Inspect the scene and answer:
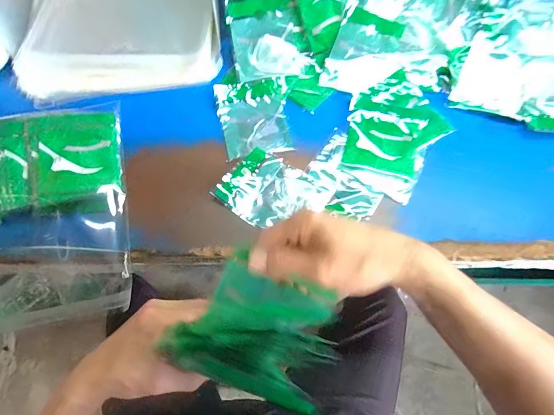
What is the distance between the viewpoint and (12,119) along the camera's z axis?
1.432ft

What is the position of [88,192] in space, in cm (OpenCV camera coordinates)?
(-26.1, -2.1, 43.1)

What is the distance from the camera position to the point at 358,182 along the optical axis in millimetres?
482

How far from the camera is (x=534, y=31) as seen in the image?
1.867ft

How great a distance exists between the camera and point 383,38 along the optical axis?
56.5 centimetres

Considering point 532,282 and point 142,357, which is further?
point 532,282

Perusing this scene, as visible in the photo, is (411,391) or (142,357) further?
(411,391)

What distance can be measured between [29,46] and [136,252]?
1.429ft

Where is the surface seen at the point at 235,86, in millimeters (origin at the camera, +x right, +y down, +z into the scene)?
(-69, -198, 534)

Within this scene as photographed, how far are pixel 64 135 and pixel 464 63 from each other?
63.1 centimetres

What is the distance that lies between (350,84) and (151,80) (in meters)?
0.346

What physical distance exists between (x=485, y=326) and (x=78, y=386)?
0.350 m

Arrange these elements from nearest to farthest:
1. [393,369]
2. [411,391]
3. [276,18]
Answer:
1. [276,18]
2. [393,369]
3. [411,391]

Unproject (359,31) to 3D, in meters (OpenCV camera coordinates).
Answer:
(0.132, -0.287, 0.551)

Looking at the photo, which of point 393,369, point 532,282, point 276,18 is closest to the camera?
point 276,18

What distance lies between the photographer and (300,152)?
1.642ft

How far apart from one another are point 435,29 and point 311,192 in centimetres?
35.5

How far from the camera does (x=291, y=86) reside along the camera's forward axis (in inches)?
21.60

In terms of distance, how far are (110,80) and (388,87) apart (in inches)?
18.85

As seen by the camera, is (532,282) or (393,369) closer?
(393,369)

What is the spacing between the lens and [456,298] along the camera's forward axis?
0.263 m

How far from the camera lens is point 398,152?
50.4cm

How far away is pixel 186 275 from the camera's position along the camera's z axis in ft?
1.453
